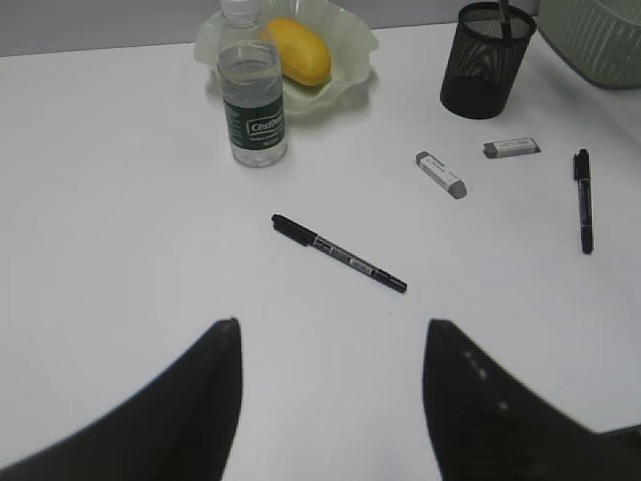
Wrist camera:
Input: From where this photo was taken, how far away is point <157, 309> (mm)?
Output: 404mm.
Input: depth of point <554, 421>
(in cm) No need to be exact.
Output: 8cm.
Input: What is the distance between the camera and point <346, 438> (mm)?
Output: 342mm.
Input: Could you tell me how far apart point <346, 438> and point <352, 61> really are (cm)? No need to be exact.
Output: 43cm.
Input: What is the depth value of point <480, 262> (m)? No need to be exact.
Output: 0.44m.
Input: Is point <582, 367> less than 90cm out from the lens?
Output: Yes.
